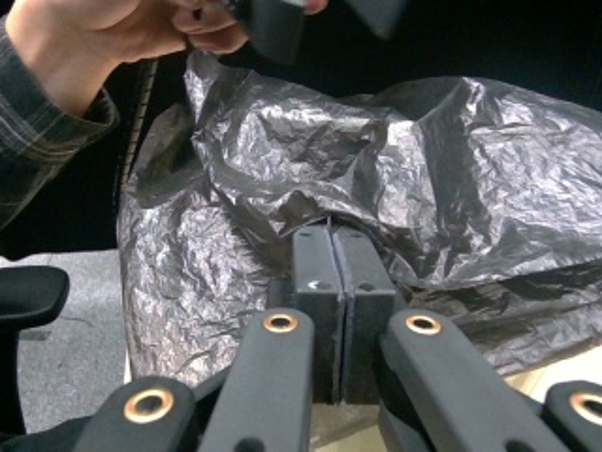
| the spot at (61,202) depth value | 121.6 cm |
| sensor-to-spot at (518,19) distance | 123.3 cm |
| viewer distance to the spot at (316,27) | 109.8 cm |
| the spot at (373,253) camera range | 10.9 cm |
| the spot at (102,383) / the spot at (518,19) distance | 160.0 cm |
